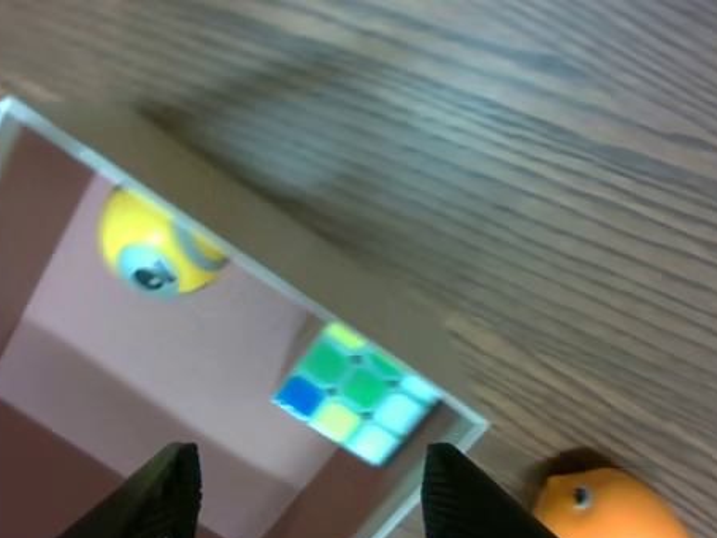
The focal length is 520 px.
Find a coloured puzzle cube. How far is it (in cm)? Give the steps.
Position in the image: (354, 394)
Edge pixels: (302, 359), (410, 431)
Apparent size = sqrt((410 - 302)^2 + (431 - 359)^2) = 130 px
True size ≈ 5.5 cm
Depth = focal length * true size / apparent size = 520 * 5.5 / 130 = 22.0 cm
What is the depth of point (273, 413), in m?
0.29
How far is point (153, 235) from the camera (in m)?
0.20
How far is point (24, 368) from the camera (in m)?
0.29
